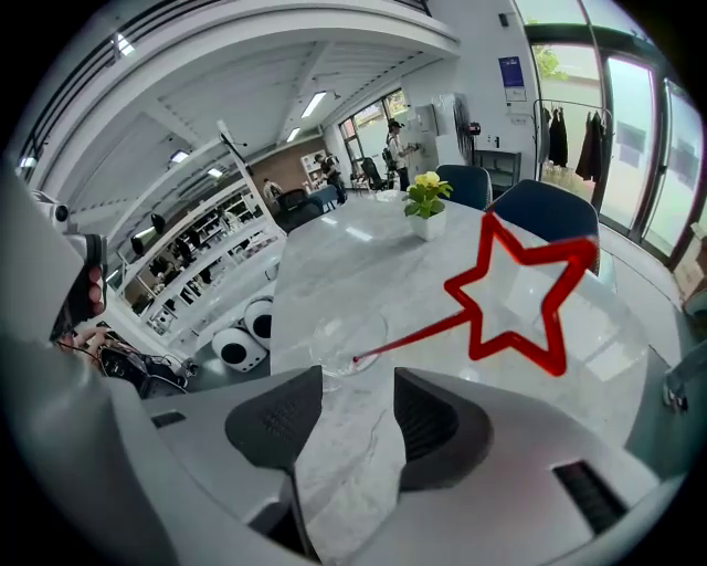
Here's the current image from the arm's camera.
the point at x=221, y=332 distance from lens = 1.05 meters
3D dist the point at x=262, y=326 to the point at x=366, y=252 = 1.13 meters
spatial distance the point at x=221, y=332 to the point at x=225, y=348 = 0.14 meters
measured depth of the point at x=366, y=252 = 0.50 meters
depth excess of the point at x=225, y=348 over the point at x=456, y=259 = 0.70 meters
foreground pick, the point at x=262, y=326 vs the point at x=304, y=229 = the point at x=304, y=229
point-to-point distance the point at x=456, y=259–the point at x=304, y=229 = 0.76 meters
depth reading for the point at x=379, y=137 = 4.23 meters
